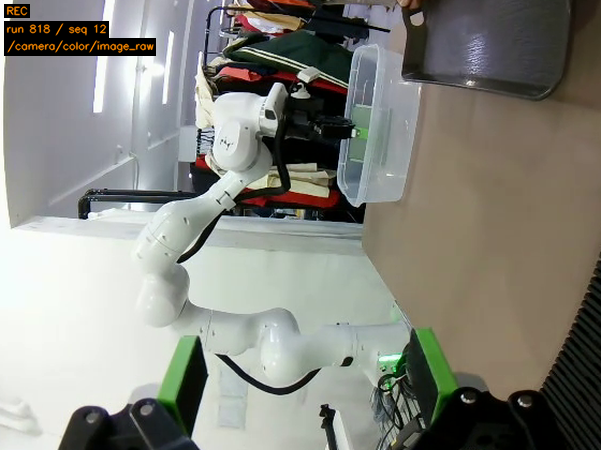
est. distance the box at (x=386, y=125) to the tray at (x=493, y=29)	0.31 m
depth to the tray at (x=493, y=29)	0.41 m
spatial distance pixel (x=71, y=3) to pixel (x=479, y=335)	2.97 m
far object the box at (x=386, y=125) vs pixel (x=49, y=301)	pixel (x=49, y=301)
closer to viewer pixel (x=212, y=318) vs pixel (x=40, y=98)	pixel (x=212, y=318)
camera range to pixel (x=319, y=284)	2.06 m
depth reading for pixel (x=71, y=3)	2.06 m
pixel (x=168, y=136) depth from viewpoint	5.46 m
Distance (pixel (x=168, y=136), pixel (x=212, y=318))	5.12 m
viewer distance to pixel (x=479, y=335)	0.46 m
